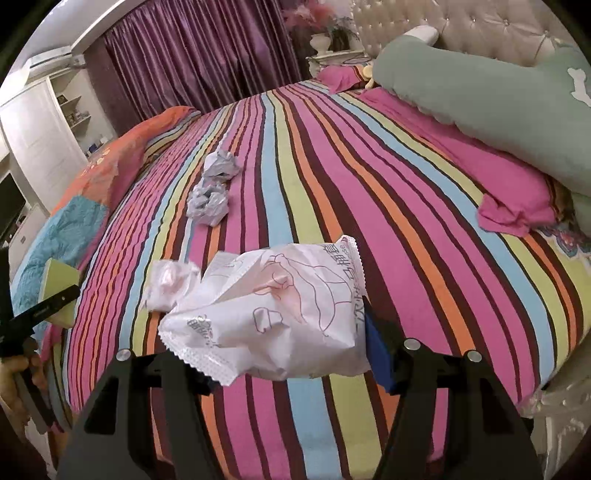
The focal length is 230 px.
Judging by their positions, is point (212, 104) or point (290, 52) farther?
point (212, 104)

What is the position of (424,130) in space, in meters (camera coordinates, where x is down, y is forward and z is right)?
(-0.241, 0.393, 0.269)

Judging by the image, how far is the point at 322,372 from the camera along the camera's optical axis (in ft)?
0.284

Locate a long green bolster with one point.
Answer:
[480, 99]

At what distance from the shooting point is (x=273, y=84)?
219.1cm

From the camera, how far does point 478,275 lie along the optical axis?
0.613 ft

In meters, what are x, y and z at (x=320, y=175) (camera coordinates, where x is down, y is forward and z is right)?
(-0.114, 0.374, 0.035)

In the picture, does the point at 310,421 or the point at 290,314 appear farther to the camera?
the point at 310,421

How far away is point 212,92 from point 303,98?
205.5cm

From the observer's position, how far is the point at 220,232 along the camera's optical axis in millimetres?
339

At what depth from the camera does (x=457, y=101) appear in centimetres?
26.1

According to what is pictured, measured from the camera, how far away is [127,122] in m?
2.030

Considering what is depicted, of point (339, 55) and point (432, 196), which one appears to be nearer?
point (432, 196)

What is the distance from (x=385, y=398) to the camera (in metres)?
0.147

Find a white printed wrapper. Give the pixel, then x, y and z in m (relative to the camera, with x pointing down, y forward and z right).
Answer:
[273,310], at (0.024, 0.076, -0.009)

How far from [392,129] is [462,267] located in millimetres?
380

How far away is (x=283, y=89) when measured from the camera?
110.2cm

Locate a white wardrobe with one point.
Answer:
(33, 129)

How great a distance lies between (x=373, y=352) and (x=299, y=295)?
0.040m

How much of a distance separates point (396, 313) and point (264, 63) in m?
2.817
